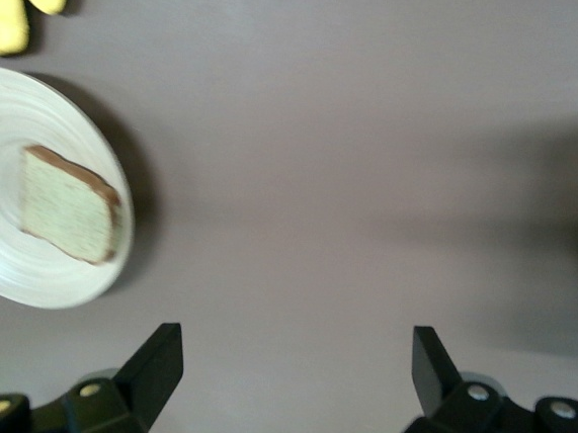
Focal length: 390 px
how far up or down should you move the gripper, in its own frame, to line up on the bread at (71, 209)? up by 5 mm
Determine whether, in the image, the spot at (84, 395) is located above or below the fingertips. below
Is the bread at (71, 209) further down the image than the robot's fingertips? no
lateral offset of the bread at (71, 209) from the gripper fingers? left by 284 mm
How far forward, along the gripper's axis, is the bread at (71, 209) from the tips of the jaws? around 294 mm
